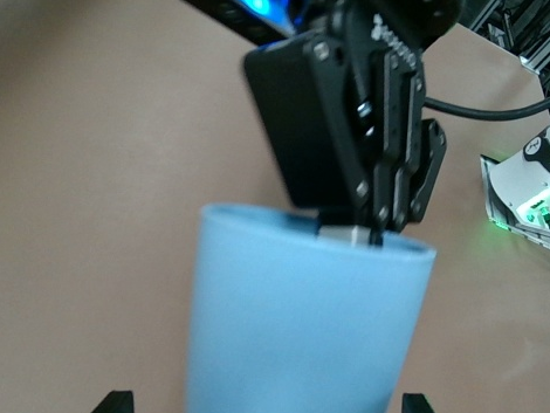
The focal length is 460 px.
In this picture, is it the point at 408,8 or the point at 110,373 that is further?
the point at 110,373

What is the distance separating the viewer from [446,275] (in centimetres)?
73.0

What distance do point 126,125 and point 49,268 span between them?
0.250m

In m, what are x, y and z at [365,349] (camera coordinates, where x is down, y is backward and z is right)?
(0.050, -0.155, 0.032)

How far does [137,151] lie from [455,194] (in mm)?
590

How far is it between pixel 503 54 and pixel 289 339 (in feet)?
4.916

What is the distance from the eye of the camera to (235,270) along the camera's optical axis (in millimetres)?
156

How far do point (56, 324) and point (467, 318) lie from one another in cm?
57.5

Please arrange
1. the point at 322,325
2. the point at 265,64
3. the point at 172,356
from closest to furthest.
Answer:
the point at 322,325
the point at 265,64
the point at 172,356

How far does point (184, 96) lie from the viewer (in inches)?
29.78

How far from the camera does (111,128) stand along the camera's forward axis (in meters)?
0.665

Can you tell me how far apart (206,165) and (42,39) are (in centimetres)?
32.0

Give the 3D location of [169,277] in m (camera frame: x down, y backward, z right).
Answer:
(0.088, -0.557, -0.129)

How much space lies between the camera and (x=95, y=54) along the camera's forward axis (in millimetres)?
740

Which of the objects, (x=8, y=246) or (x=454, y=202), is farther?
(x=454, y=202)

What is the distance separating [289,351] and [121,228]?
1.528 ft

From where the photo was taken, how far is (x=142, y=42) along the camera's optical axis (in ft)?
2.618

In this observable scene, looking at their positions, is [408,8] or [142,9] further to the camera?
[142,9]

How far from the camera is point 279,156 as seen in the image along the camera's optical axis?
18.8 centimetres

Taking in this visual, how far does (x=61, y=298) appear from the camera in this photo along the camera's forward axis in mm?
499

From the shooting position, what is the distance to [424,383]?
59.2 cm

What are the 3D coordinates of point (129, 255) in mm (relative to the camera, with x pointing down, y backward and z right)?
(60, -556, -176)

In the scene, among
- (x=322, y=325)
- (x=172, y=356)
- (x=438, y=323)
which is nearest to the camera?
(x=322, y=325)
